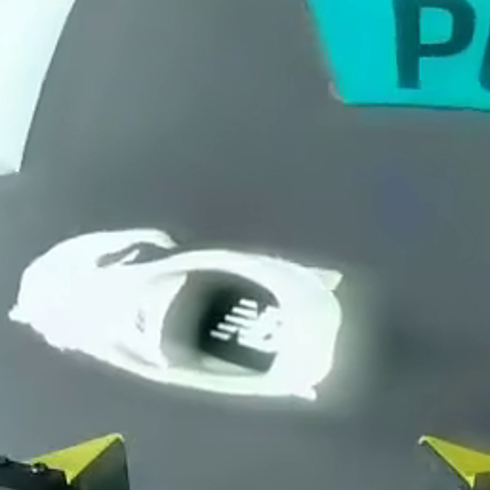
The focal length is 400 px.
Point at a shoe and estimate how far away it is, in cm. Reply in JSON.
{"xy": [210, 321], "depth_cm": 27.3}
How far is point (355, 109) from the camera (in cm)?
29.1
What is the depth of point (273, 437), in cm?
29.9
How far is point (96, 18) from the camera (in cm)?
38.6
